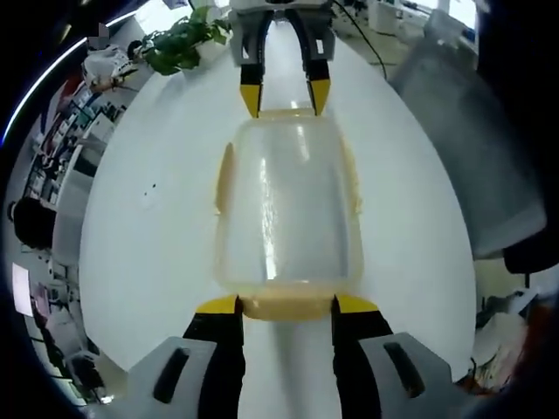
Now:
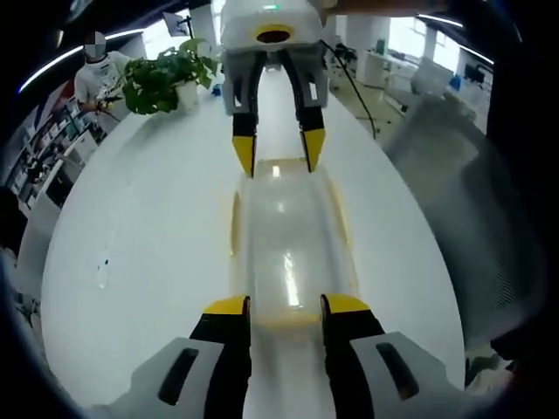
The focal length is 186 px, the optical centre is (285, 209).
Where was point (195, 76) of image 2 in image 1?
[210, 36]
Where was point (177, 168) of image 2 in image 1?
[212, 104]
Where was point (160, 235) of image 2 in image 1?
[205, 149]
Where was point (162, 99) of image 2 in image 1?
[185, 58]
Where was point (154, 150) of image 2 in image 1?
[186, 98]
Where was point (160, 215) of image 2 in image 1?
[203, 137]
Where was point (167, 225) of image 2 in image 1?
[211, 141]
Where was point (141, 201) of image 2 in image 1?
[183, 133]
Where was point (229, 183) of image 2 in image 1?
hidden
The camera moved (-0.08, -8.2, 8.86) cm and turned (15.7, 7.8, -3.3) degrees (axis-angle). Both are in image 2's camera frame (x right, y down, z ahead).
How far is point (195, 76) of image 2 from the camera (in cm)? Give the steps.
Same point in image 1: (210, 36)
Lens distortion: too large to triangulate
Estimated depth ≈ 47.1 cm
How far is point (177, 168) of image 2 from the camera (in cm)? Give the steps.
Same point in image 1: (212, 104)
Lens distortion: too large to triangulate
Estimated depth ≈ 34.7 cm
